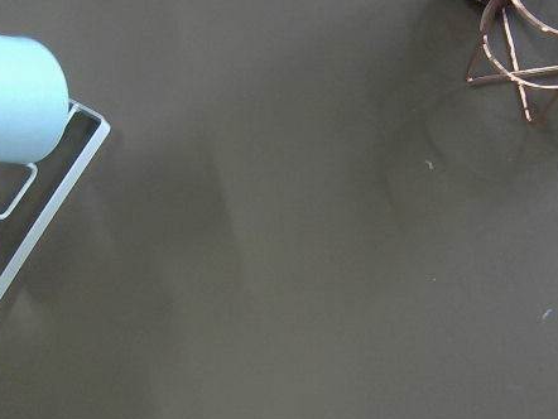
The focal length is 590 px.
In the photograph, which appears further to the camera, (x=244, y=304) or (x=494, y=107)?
(x=494, y=107)

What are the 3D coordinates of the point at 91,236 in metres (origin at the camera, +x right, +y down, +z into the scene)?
(-0.131, 0.019, 0.423)

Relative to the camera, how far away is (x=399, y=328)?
1.273 ft

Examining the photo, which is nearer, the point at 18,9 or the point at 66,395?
the point at 66,395

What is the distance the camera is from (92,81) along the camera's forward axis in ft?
1.505

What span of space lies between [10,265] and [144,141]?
125 mm

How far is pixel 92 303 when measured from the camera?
40.9 centimetres

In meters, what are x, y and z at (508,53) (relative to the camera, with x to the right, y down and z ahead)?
(0.173, -0.118, 0.441)

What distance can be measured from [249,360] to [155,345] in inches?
2.52

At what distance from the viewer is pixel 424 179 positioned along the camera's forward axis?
41.8cm

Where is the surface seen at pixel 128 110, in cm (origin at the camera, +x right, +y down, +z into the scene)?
(-11.1, -7.3, 44.9)

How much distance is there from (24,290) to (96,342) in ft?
0.207

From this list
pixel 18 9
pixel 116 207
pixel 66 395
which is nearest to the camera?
pixel 66 395

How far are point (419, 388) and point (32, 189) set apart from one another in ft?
0.991

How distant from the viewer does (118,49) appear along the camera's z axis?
0.465 meters

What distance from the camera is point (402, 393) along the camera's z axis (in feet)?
1.234

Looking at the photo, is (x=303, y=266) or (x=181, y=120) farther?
(x=181, y=120)

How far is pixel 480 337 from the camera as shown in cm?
38.3

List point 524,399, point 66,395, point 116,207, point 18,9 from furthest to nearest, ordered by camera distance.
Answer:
1. point 18,9
2. point 116,207
3. point 66,395
4. point 524,399

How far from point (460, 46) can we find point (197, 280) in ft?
0.863

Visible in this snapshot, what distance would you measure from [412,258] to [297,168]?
4.10 inches

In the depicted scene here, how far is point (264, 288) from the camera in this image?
1.321ft

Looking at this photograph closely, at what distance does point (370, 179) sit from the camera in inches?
16.56
